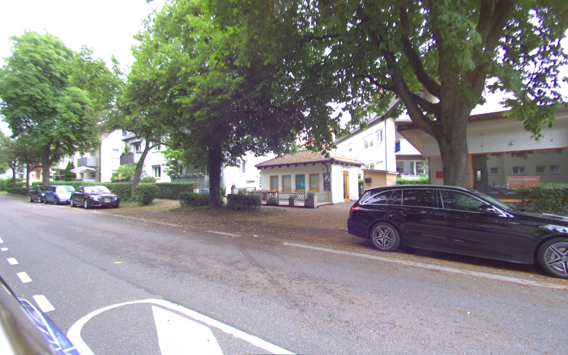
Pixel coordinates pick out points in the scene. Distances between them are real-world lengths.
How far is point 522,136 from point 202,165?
14.6m

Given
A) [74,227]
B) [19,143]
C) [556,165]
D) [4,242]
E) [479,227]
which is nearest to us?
[479,227]

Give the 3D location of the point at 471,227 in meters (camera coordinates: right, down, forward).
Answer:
(3.47, 0.90, 5.33)

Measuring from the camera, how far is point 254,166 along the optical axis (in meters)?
27.8

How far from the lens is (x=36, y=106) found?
27920mm

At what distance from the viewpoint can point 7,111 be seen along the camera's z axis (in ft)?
89.4

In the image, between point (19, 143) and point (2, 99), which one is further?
point (19, 143)

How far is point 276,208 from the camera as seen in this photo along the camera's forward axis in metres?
17.5

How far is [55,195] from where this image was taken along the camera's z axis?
21.4 meters

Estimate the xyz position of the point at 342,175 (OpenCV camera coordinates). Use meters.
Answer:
(4.23, -0.04, 20.03)

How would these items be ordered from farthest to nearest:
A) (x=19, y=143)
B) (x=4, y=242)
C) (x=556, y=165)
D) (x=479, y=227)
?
(x=19, y=143) → (x=556, y=165) → (x=4, y=242) → (x=479, y=227)

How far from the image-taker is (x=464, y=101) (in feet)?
26.2

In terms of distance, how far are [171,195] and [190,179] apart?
2.08 meters

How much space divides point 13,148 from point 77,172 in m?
7.20

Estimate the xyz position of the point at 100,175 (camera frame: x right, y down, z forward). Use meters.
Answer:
(-24.75, -0.09, 40.67)

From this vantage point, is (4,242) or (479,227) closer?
(479,227)

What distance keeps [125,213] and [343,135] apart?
12.0 metres

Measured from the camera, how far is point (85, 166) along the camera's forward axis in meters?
40.7

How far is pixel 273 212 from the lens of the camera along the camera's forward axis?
45.2 feet

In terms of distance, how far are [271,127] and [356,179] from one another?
9.34 m

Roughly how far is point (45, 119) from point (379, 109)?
31253 mm

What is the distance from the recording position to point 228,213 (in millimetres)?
13551

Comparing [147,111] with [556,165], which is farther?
[556,165]
